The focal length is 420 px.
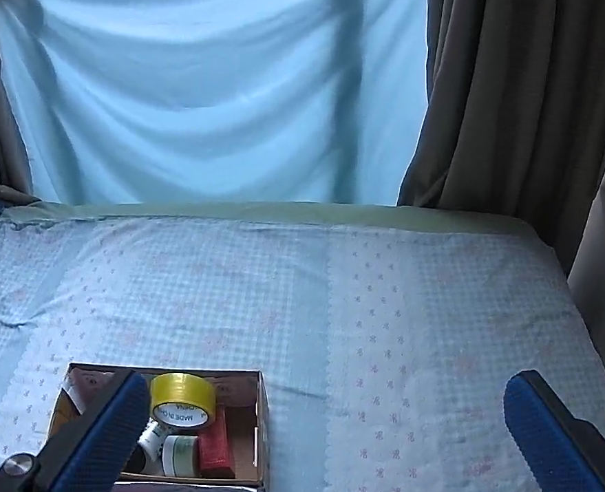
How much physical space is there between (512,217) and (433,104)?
34.9 cm

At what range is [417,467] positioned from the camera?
1.710 feet

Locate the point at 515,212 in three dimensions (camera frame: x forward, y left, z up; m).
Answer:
(0.980, -0.544, 0.087)

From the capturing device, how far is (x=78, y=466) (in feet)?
0.238

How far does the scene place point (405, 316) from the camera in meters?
0.733

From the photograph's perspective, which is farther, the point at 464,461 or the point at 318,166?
the point at 318,166

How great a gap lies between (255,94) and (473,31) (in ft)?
1.902

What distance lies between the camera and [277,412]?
1.987ft

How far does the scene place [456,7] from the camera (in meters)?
0.676

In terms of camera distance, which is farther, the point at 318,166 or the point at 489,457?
the point at 318,166

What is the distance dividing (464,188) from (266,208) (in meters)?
0.476

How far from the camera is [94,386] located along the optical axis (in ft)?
1.926

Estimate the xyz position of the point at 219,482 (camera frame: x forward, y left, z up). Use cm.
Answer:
(43.6, 10.2, -27.8)

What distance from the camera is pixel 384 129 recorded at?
109.0 centimetres

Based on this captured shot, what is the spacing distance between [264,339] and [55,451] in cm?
64.8

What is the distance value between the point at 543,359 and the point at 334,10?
88.5 cm

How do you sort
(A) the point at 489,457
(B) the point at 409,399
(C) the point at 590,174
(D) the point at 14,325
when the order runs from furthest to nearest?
(C) the point at 590,174 > (D) the point at 14,325 > (B) the point at 409,399 > (A) the point at 489,457

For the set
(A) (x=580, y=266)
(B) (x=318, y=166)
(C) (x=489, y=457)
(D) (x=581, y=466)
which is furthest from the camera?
(B) (x=318, y=166)

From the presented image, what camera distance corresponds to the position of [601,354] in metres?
0.792

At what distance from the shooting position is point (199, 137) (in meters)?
1.146

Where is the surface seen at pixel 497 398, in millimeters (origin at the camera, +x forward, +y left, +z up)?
(588, -308, -243)

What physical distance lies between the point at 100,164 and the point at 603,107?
140.1 centimetres

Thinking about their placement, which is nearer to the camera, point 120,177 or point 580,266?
point 580,266
